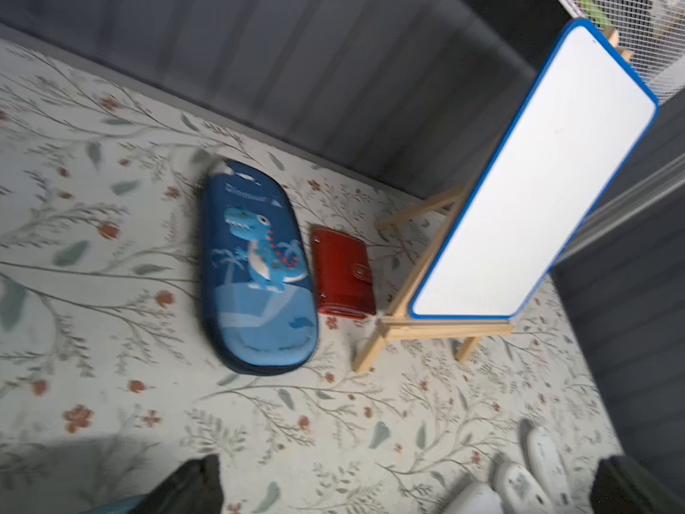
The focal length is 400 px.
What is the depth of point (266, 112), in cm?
54.8
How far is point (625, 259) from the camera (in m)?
0.883
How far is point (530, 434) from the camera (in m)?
0.560
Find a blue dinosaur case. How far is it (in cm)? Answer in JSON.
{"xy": [261, 321], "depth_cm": 36.7}
